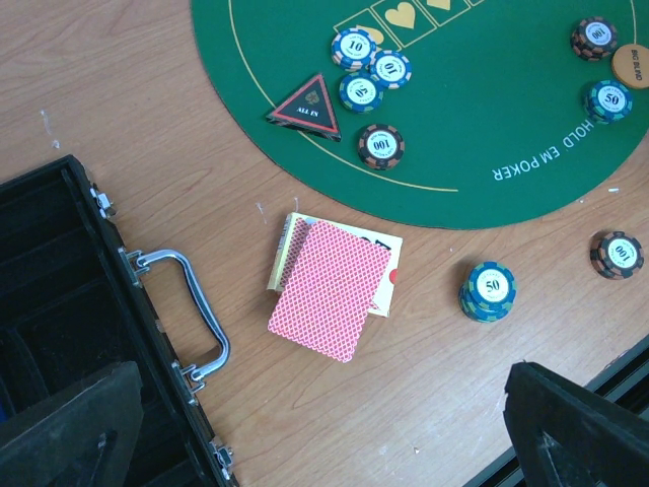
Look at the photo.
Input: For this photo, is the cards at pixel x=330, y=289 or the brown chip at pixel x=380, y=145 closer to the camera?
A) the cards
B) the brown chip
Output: A) the cards
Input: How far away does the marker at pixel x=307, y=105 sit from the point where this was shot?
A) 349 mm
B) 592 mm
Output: A) 349 mm
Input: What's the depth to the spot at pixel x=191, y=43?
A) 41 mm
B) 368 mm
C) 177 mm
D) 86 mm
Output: B) 368 mm
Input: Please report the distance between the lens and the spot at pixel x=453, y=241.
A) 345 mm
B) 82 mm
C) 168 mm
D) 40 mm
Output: A) 345 mm
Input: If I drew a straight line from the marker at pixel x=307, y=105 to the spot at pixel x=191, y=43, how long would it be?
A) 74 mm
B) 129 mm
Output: B) 129 mm
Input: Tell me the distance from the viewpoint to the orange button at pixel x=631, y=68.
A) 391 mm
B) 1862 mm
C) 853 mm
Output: A) 391 mm
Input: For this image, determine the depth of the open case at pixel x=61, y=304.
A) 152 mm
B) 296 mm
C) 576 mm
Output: B) 296 mm
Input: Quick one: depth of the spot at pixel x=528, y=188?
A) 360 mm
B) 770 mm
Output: A) 360 mm
